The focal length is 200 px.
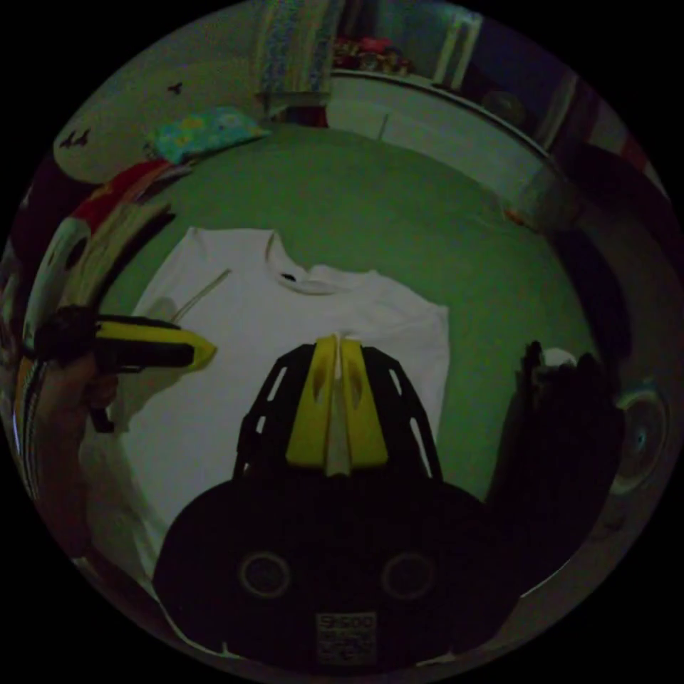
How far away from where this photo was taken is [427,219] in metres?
0.369

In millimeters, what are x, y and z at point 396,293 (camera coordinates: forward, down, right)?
(262, -75, 70)

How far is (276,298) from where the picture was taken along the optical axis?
237mm

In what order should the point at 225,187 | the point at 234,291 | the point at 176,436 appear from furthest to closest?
1. the point at 225,187
2. the point at 234,291
3. the point at 176,436

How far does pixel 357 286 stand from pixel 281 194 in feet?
0.999

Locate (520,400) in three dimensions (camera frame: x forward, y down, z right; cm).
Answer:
(22.8, 7.8, 26.7)

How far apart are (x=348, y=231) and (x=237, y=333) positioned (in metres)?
0.242

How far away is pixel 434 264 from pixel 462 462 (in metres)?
0.298

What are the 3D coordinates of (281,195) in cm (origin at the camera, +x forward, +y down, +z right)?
(34.2, -32.5, -13.4)

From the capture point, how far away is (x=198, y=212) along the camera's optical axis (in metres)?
0.302

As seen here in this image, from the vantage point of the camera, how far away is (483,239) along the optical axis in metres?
0.387

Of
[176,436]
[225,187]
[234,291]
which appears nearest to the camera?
[176,436]

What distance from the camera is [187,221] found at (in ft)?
0.944

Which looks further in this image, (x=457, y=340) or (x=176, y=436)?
(x=457, y=340)

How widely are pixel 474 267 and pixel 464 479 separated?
360 mm

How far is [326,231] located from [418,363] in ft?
0.828

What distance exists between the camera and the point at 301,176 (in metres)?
0.395

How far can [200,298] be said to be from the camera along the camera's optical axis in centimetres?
22.3

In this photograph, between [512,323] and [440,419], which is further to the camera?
[512,323]

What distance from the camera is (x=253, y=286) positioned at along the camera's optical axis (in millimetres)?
239

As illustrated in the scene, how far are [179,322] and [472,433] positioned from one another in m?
0.393

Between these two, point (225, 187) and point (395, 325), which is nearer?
point (395, 325)

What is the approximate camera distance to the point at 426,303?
0.262 m
